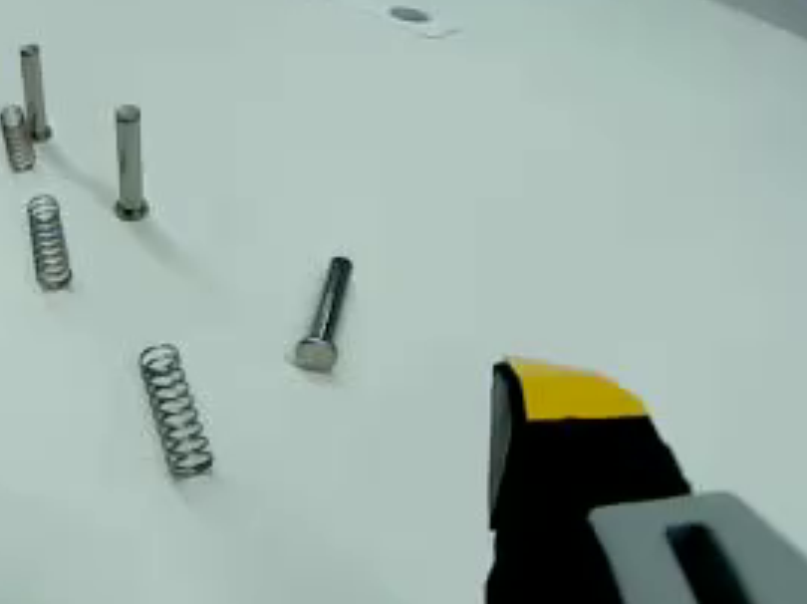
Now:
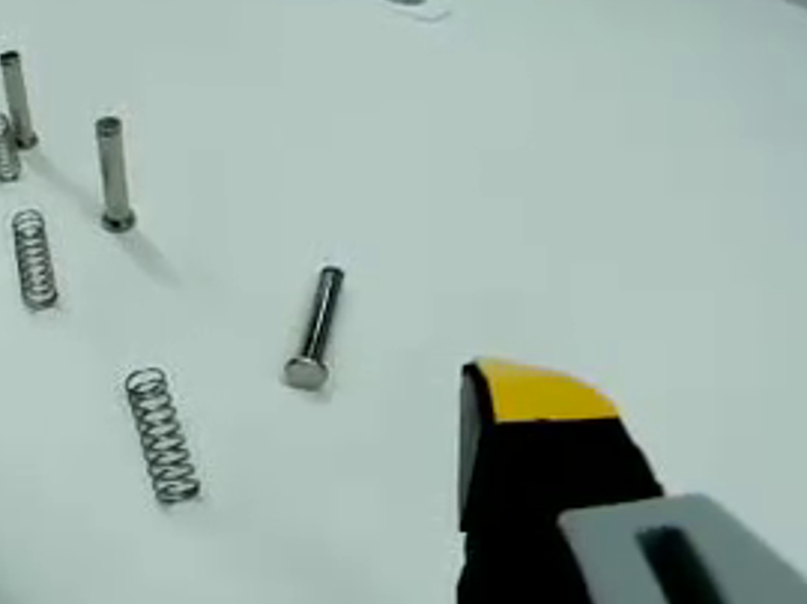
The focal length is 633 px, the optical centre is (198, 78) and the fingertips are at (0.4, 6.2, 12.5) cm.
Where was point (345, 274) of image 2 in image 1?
[352, 265]
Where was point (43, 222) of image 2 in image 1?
[58, 208]
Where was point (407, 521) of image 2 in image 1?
[417, 507]
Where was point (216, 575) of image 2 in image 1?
[228, 553]
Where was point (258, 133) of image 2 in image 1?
[268, 133]
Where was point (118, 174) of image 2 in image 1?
[134, 164]
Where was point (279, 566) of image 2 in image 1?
[290, 544]
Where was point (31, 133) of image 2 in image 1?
[45, 126]
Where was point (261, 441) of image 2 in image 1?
[272, 421]
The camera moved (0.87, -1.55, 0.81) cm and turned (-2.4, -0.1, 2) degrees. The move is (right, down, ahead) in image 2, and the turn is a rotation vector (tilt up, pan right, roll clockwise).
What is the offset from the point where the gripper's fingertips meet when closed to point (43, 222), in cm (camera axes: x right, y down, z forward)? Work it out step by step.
Same point in image 1: (58, 208)
Lens distortion: small
With the camera's turn undone = (58, 208) rotated by (2.4, 0.1, -2) degrees = (64, 185)
Disparity in y = 185 - 222 = -37 px
Pixels from centre = 185 - 78 = 107 px
Depth = (focal length * move down - pixels from centre * move ahead) / disparity = (633 * (-1.55) - 107 * 0.81) / (-37) = (-981.15 - 86.67) / (-37) = -1067.82 / (-37) = 28.9 cm
Right of the camera ~ -7.4 cm
Down from the camera ~ 6.9 cm
Offset = (right, down, depth) - fingertips = (-7.4, 6.9, 28.9) - (0.4, 6.2, 12.5) = (-7.8, 0.7, 16.4) cm
Between the fingers? no
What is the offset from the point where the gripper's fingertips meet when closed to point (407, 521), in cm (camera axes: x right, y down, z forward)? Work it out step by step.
Same point in image 1: (417, 507)
Lens distortion: too large to triangulate
Depth by eye ~ 16.3 cm
Right of the camera ~ 6.9 cm
Down from the camera ~ 14.7 cm
Offset = (right, down, depth) - fingertips = (6.9, 14.7, 16.3) - (0.4, 6.2, 12.5) = (6.5, 8.5, 3.8) cm
Between the fingers? no
